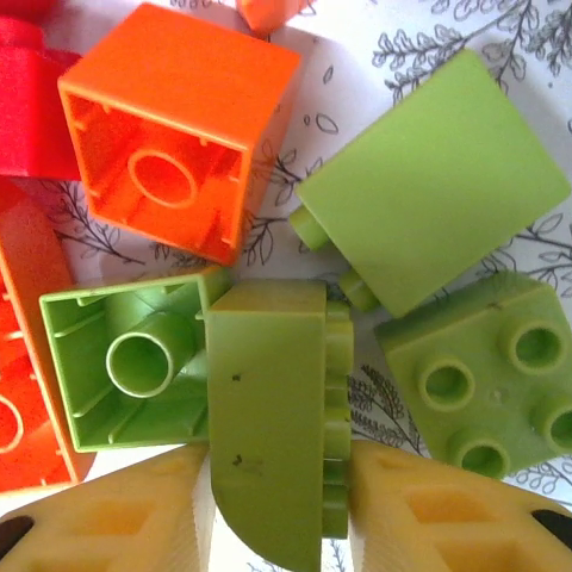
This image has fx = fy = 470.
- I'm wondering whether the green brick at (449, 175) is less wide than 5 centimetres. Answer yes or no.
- yes
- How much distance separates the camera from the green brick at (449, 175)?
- 8 centimetres
